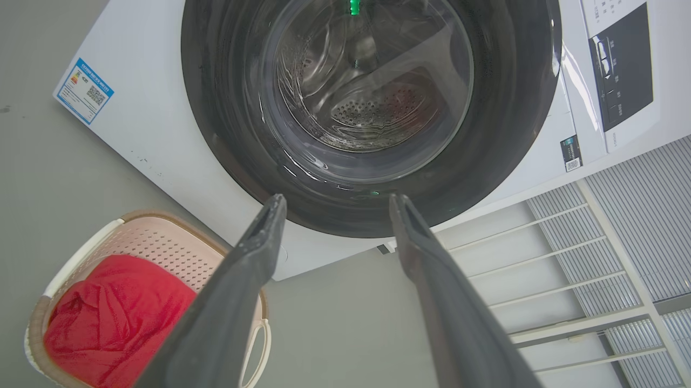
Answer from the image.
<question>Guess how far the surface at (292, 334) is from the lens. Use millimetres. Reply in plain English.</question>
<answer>The surface at (292, 334) appears at a camera distance of 721 millimetres.</answer>
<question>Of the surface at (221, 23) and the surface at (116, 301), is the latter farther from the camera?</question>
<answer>Yes.</answer>
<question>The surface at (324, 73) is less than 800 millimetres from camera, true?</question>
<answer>Yes.</answer>
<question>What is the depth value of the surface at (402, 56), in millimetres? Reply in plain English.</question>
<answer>From the viewpoint of this photo, the surface at (402, 56) is 398 millimetres away.</answer>
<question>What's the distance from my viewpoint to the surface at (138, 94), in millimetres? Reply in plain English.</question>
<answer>From where the picture was taken, the surface at (138, 94) is about 441 millimetres away.</answer>
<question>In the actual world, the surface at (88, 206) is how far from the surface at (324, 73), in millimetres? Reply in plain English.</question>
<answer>The distance from the surface at (88, 206) to the surface at (324, 73) is 487 millimetres.</answer>
